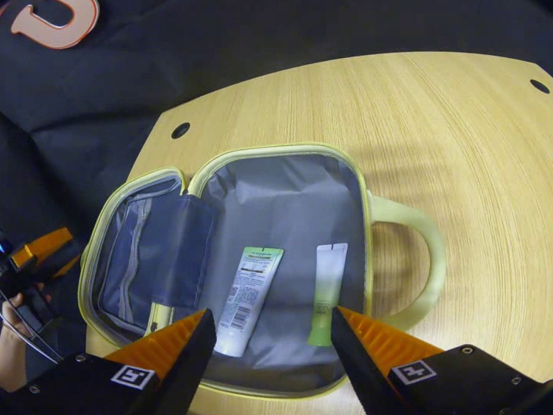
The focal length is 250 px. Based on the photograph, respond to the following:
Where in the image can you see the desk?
[503, 193]

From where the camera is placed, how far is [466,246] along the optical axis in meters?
0.21

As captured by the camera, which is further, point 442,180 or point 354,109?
point 354,109

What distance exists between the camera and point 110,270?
13.20 inches

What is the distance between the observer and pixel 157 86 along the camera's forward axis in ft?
1.62

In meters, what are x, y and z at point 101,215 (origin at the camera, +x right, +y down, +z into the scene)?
(-0.309, 0.014, 0.364)

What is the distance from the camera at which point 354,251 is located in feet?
0.80

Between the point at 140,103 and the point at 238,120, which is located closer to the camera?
the point at 238,120

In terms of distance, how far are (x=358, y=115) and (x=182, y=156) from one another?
345mm

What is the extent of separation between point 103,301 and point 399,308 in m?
0.42

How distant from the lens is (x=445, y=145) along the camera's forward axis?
0.920ft

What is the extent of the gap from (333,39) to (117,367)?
586 millimetres

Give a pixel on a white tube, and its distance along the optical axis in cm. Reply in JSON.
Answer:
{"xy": [248, 298], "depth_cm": 24.8}

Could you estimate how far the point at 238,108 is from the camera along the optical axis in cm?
48.6

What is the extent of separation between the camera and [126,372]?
0.194 feet

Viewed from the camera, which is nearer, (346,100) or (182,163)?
(346,100)

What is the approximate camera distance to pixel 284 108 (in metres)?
0.43

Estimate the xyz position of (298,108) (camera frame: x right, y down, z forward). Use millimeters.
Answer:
(41, -202, 417)

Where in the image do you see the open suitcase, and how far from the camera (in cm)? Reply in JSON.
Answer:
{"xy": [275, 379], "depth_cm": 19.6}

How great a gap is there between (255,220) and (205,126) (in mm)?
307

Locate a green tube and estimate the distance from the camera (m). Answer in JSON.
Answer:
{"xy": [328, 291], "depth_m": 0.233}
